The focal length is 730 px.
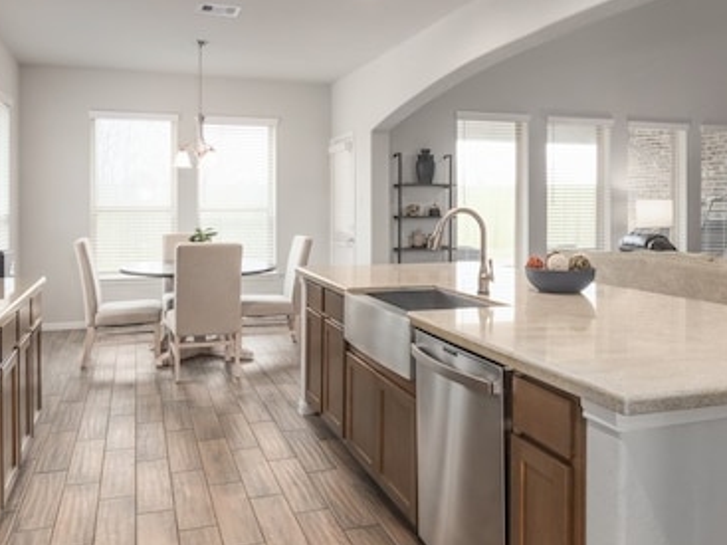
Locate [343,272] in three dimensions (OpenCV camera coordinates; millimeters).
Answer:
(-109, -3, 4090)

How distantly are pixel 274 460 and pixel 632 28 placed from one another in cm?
653

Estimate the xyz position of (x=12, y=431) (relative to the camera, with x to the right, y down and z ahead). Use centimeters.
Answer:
(-148, 66, 314)

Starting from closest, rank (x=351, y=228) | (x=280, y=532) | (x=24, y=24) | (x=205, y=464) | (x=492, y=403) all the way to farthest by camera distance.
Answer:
(x=492, y=403), (x=280, y=532), (x=205, y=464), (x=24, y=24), (x=351, y=228)

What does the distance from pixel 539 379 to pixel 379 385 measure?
50.5 inches

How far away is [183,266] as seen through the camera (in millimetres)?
5025

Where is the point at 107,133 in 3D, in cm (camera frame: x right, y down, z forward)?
(-259, -141, 741)

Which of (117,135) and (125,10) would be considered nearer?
(125,10)

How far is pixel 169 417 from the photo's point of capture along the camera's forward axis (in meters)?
4.40

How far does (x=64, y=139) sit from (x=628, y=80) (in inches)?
236

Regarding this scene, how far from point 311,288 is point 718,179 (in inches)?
248

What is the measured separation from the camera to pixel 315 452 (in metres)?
3.75

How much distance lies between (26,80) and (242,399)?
4345 millimetres

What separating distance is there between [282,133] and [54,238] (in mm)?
2548

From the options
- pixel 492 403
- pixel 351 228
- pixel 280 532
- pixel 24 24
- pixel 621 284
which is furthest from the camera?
pixel 351 228

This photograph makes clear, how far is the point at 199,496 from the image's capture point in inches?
127

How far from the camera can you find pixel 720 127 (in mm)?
8280

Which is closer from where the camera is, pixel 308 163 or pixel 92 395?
pixel 92 395

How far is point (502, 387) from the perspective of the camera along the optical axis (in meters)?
1.99

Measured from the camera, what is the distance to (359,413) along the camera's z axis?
3.30 metres

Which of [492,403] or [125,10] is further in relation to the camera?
[125,10]

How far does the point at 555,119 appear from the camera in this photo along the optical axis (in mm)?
7632

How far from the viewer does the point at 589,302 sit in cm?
288
